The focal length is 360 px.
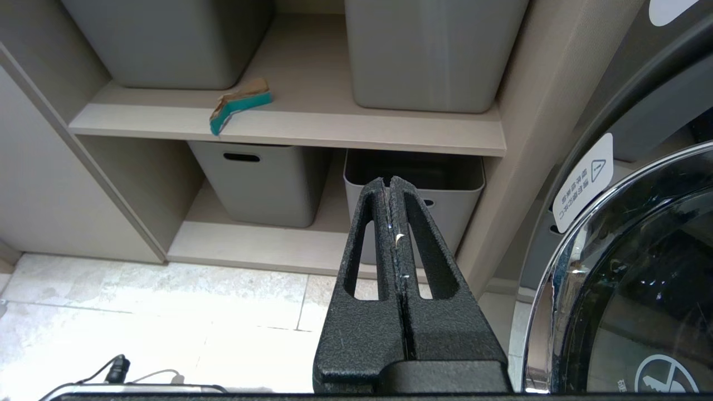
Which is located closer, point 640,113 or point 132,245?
point 640,113

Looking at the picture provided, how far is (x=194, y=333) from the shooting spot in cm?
82.3

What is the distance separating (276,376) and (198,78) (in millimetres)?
609

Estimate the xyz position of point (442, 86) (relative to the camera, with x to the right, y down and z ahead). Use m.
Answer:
(0.129, -0.176, 0.563)

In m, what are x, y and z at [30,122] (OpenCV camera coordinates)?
(-0.531, -0.125, 0.584)

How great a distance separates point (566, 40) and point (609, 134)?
0.140m

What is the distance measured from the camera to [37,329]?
0.836 metres

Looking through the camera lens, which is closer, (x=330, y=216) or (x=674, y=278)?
(x=674, y=278)

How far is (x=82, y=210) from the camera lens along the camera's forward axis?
77.0 cm

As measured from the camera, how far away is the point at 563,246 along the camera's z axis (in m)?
0.335

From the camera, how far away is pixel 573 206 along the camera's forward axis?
1.081 feet

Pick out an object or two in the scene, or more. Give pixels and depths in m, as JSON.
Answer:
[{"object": "scrap", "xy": [239, 104], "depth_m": 0.612}, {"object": "washing machine door", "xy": [634, 289], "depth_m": 0.278}]

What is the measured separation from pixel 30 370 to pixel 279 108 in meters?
0.794

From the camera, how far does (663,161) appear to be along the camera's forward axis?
0.772ft

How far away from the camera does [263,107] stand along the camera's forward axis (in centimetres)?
63.1

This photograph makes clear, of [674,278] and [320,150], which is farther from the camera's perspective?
[320,150]

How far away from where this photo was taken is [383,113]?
0.611m

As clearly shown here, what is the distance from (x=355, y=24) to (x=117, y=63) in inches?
17.03
